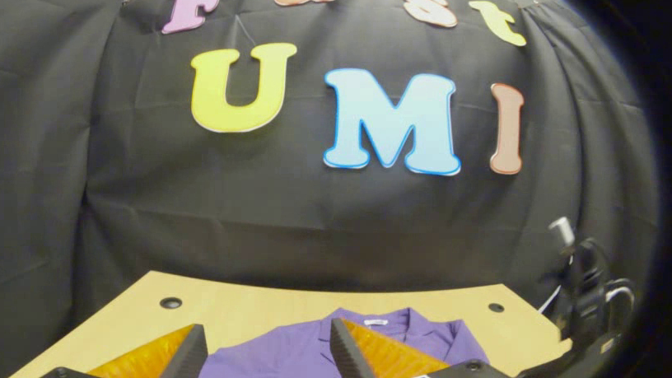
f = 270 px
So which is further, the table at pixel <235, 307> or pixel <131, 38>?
pixel <131, 38>
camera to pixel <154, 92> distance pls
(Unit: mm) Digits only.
726
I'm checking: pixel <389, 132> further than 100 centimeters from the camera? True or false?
false
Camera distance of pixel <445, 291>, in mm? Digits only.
712
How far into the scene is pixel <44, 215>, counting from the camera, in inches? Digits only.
18.9
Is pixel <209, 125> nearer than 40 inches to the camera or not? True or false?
true
